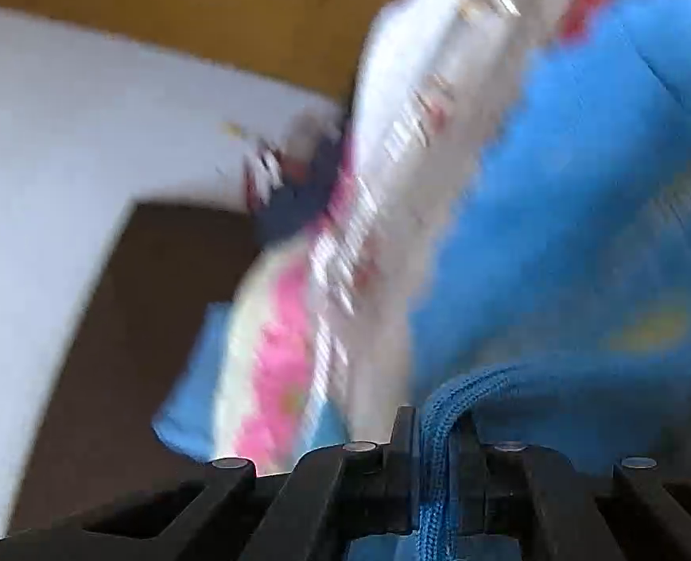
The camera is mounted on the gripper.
Depth ordering question: the spot at (37,133) in front of the spot at (126,58) relative to the camera? (yes/no)
Yes
Tell me the distance from the viewpoint to the spot at (285,350). Tell me briefly.
The spot at (285,350) sits about 3.7 feet away.
How far back from the lens is the spot at (4,175)? Tell me briefly.
Close to 5.8 feet.
Distance between the spot at (192,80) and the spot at (126,58) please
Tell me briefly.
~1.1 feet
How far from the camera would you say the spot at (192,80) is? Tell me briefly.
Its depth is about 7.8 feet.
How far back from the lens is the spot at (393,90)? Tell me briefly.
It's roughly 3.7 feet from the lens.
